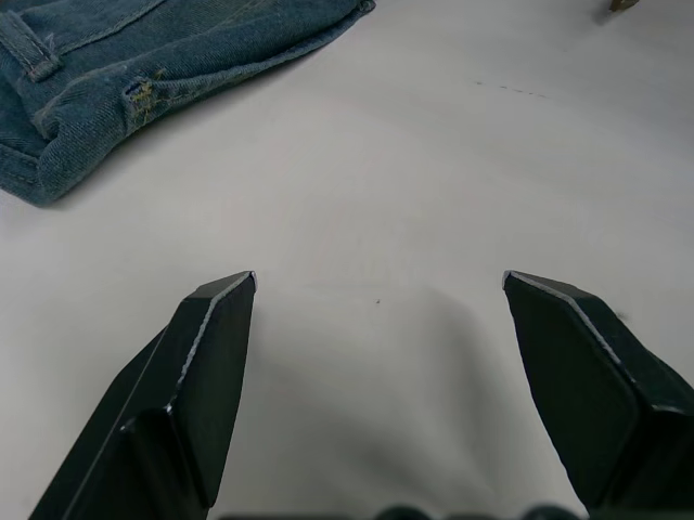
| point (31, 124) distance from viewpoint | 18.2 cm |
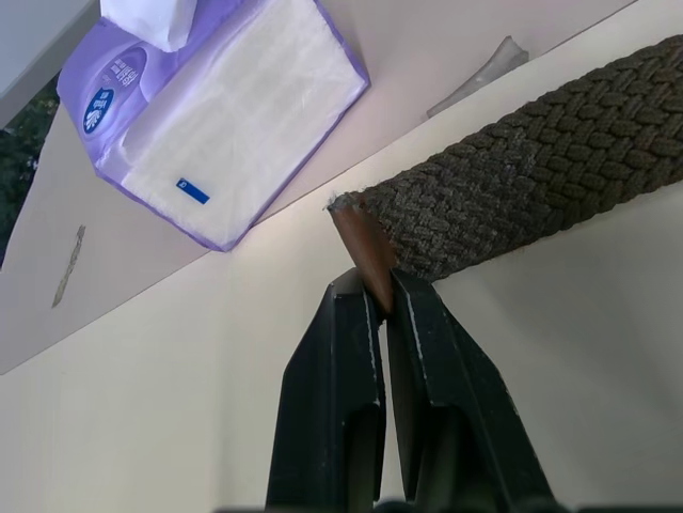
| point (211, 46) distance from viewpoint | 14.3 cm |
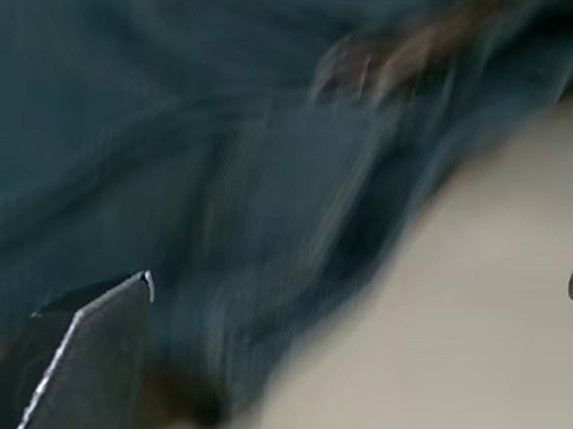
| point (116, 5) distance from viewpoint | 25.2 cm |
